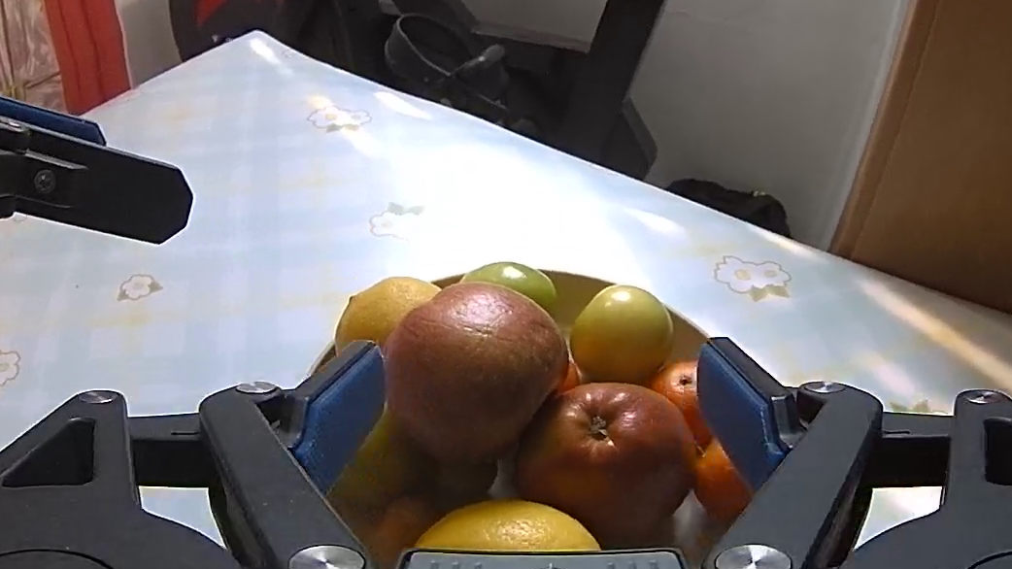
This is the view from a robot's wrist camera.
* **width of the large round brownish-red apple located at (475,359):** 56 millimeters
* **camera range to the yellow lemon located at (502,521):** 213 millimeters
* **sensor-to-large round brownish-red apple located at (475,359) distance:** 234 millimeters
